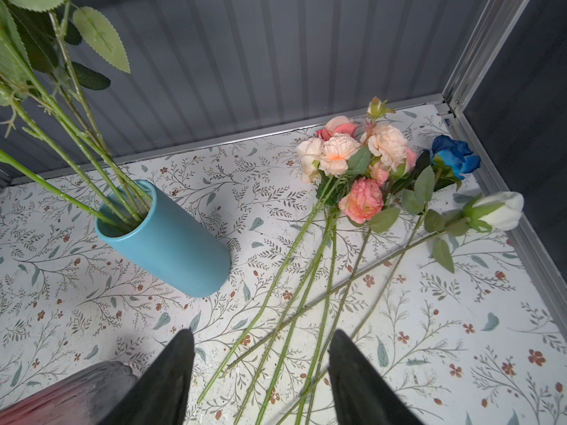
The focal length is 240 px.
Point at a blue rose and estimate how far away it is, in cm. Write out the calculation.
Pixel: (454, 151)
Opposite edges: (446, 165), (465, 142)
Span in the image = sqrt((465 - 446)^2 + (165 - 142)^2) = 30 px
Physical span: about 4.5 cm
Distance from the camera = focal length * physical span / span in the image = 240 * 4.5 / 30 = 36.0 cm
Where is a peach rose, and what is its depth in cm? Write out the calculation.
Pixel: (362, 204)
Opposite edges: (350, 218), (377, 183)
Span in the image = sqrt((377 - 350)^2 + (218 - 183)^2) = 44 px
Physical span: about 7.2 cm
Distance from the camera = focal length * physical span / span in the image = 240 * 7.2 / 44 = 39.3 cm
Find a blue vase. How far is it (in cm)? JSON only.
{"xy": [170, 245], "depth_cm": 26.9}
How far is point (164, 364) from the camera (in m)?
0.069
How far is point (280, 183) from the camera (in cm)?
48.5
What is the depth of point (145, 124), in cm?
54.8
